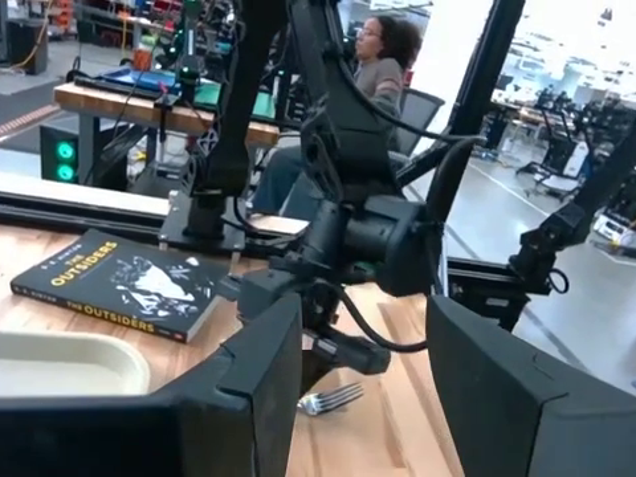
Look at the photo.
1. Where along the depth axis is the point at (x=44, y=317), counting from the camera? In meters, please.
approx. 0.473 meters
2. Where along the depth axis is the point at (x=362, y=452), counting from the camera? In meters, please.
approx. 0.398 meters
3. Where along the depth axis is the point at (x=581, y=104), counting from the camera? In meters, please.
approx. 4.578 meters
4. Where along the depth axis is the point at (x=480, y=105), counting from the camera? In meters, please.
approx. 0.624 meters
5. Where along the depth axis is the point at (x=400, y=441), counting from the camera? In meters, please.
approx. 0.418 meters
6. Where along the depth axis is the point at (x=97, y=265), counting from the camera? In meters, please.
approx. 0.550 meters
